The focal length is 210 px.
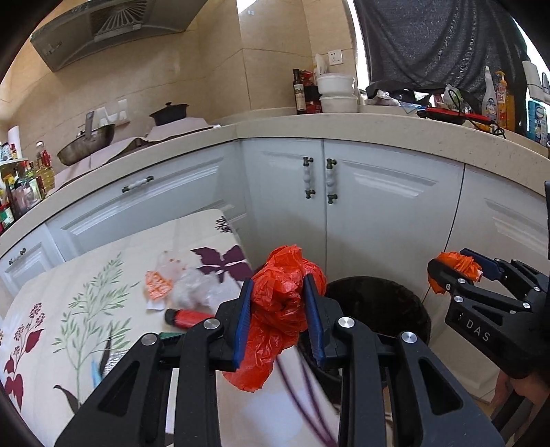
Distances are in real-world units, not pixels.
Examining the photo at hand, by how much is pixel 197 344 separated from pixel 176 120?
3.130 ft

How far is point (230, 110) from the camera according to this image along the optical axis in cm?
92.8

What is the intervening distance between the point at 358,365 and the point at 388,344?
0.024 m

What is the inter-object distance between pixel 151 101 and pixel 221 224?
42.18 inches

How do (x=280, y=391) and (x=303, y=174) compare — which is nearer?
(x=280, y=391)

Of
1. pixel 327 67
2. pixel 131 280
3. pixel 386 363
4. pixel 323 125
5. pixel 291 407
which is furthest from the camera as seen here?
pixel 327 67

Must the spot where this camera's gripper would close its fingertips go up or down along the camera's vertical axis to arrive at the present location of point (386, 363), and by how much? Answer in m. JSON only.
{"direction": "down", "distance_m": 0.018}

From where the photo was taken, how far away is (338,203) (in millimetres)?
544

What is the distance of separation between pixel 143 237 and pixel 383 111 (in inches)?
39.83

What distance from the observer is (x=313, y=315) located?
84mm

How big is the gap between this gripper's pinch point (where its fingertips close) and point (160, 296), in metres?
0.181

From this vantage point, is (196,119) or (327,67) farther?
(327,67)

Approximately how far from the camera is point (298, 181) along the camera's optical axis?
24.65 inches

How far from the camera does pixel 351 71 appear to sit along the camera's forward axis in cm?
77.9

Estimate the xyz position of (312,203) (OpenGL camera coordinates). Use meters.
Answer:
(0.103, 0.082, -0.619)

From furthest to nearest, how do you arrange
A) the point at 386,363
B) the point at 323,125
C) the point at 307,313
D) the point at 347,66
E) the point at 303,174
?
1. the point at 347,66
2. the point at 303,174
3. the point at 323,125
4. the point at 307,313
5. the point at 386,363

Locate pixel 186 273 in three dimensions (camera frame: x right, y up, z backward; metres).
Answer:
(-0.109, -0.050, -0.231)

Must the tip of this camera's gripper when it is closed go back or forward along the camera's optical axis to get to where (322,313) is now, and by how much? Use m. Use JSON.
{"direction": "back", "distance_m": 0.047}

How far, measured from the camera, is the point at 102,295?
0.794ft

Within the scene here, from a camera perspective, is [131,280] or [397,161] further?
[397,161]

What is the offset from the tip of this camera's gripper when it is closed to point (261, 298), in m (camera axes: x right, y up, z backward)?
(-0.008, 0.000, 0.025)

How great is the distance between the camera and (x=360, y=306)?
0.468m

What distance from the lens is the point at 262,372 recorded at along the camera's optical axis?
3.98 inches

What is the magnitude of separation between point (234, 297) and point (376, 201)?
14.97 inches

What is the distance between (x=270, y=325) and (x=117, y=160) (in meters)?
0.681

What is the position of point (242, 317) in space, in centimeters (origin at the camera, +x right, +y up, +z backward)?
(-1.5, -3.7, -8.5)

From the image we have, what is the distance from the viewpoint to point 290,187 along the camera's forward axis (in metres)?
0.667
